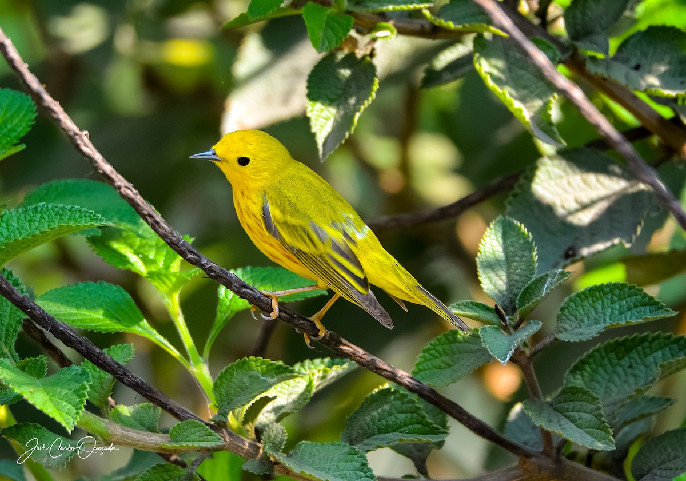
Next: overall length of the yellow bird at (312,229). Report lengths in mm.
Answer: It comes to about 117 mm.
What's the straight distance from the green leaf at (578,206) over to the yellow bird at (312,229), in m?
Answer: My estimate is 0.100 m.
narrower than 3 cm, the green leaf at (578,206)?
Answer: no
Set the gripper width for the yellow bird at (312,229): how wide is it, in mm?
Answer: I'd say 46 mm.
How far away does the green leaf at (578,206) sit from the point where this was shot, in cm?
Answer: Somewhere near 41.2 cm.
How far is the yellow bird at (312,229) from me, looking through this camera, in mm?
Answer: That's 408 mm.
